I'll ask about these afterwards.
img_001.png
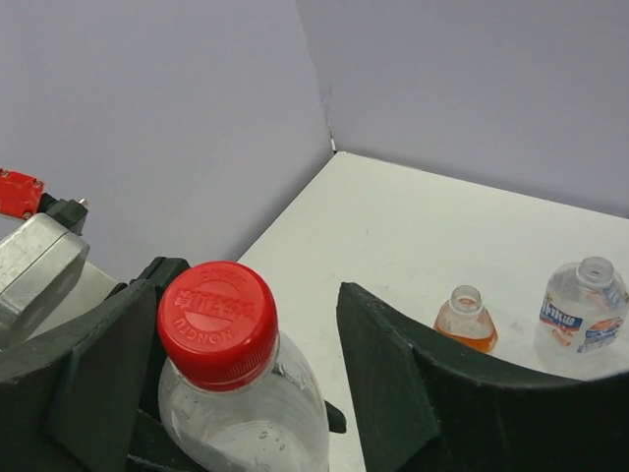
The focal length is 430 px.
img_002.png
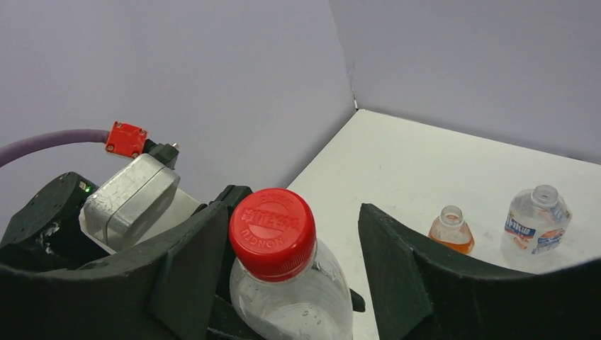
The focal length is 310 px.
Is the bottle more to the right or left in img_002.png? right
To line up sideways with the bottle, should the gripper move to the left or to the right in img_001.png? right
